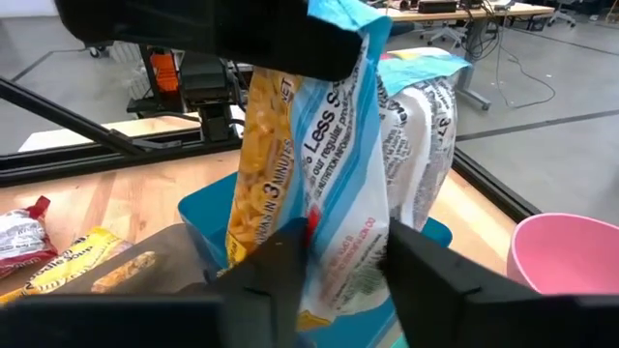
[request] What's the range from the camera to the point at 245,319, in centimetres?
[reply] 4.3
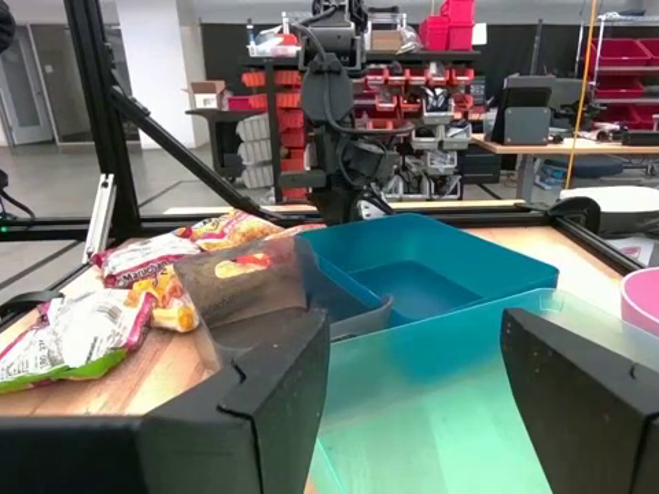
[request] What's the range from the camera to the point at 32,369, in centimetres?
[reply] 37.9
